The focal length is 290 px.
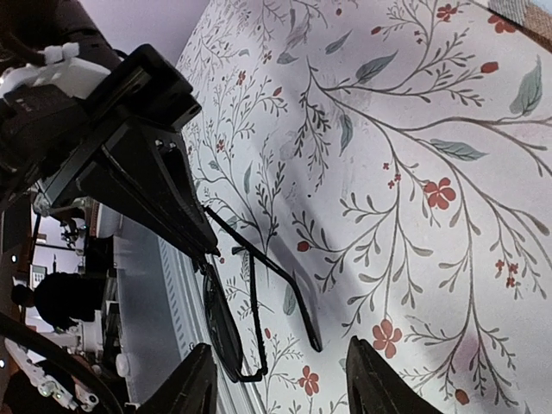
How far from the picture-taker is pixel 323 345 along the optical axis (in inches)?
6.16

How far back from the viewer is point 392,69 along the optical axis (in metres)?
0.15

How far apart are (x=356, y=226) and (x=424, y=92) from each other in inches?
3.16

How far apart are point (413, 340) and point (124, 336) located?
0.68 metres

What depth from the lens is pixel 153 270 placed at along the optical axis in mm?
424

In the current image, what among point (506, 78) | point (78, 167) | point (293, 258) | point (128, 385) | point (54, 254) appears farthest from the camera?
point (54, 254)

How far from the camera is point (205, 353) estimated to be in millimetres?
87

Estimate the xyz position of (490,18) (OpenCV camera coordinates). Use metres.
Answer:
(0.108, -0.094, 0.101)

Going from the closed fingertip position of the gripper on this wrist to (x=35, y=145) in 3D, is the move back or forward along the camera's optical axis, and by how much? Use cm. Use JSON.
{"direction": "back", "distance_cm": 2.5}

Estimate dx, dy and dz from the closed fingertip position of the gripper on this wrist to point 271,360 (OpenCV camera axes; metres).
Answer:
(-0.006, 0.057, 0.095)

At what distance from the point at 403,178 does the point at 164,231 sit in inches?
4.84

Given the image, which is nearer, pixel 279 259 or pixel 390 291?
pixel 390 291

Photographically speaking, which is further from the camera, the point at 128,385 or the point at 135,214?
the point at 128,385

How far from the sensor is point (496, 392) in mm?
80

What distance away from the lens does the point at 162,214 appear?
13.9 centimetres

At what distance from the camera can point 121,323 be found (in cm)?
62.2

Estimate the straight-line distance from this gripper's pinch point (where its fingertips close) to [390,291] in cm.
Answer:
6.6

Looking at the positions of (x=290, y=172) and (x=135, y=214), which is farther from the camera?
(x=290, y=172)

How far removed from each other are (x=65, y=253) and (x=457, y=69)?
154.96 inches

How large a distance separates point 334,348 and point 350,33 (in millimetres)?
204

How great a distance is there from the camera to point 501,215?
0.315ft

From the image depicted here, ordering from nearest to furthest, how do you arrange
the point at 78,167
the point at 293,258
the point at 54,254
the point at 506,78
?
the point at 506,78 < the point at 78,167 < the point at 293,258 < the point at 54,254

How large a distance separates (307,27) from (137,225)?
0.50 m

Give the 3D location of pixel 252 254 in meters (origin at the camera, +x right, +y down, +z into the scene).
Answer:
(-0.019, 0.038, 0.224)

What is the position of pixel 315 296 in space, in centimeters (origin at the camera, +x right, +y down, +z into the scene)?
(2.2, 5.4, 16.9)

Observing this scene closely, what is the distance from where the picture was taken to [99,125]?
0.393ft

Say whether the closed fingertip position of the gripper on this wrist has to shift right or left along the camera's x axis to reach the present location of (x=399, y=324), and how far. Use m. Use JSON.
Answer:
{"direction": "right", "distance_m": 0.057}
